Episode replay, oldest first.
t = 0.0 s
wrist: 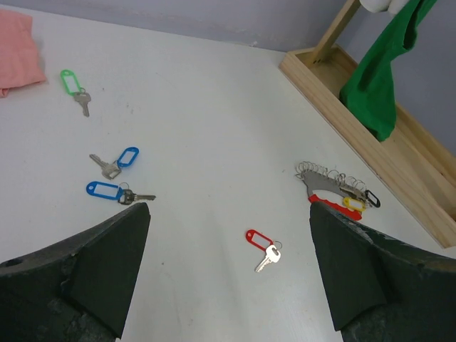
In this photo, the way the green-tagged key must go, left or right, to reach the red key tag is right.
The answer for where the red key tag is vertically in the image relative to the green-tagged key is down.
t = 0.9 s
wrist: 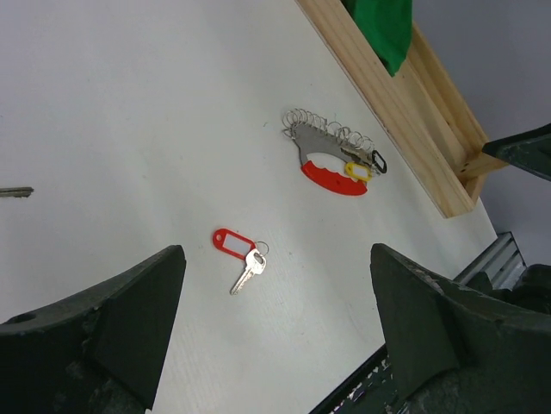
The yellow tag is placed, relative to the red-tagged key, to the right in this shot.
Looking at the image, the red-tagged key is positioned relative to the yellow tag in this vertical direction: down.
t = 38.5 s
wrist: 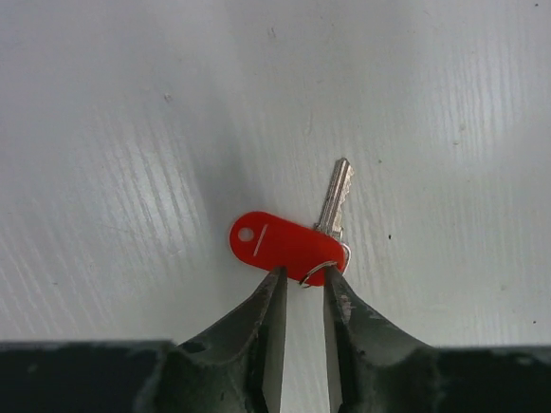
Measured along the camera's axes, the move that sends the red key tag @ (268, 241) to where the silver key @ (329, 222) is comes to 0.024 metres right, 0.008 metres up and 0.005 metres forward.
